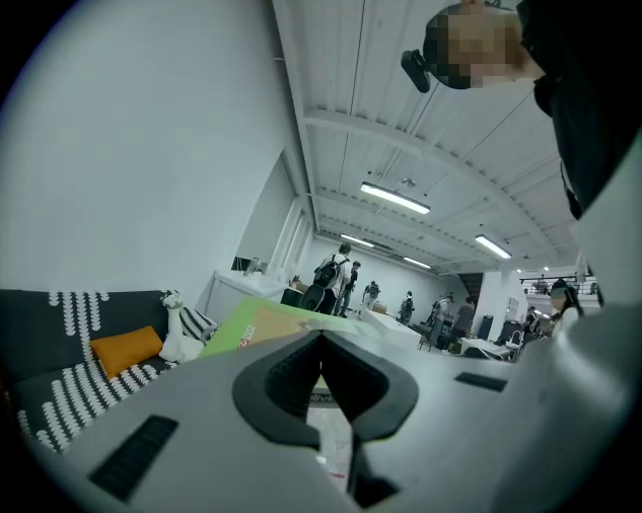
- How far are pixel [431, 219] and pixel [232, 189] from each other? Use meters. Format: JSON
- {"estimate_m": 3.41}
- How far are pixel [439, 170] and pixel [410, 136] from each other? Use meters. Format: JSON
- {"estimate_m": 0.69}
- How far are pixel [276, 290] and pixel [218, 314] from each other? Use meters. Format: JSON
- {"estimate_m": 0.63}
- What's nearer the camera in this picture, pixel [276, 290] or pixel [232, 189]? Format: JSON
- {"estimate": "pixel [232, 189]"}
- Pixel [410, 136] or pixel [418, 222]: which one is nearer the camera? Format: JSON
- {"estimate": "pixel [410, 136]"}
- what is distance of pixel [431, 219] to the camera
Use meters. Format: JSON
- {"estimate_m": 2.72}
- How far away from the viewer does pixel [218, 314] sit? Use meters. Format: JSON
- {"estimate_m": 1.19}
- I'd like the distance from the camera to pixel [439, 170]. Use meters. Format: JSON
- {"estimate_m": 1.59}
